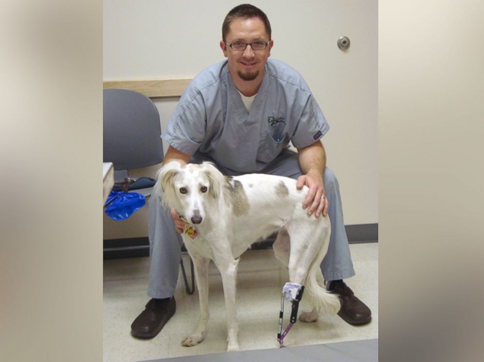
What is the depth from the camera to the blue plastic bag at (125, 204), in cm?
179.9
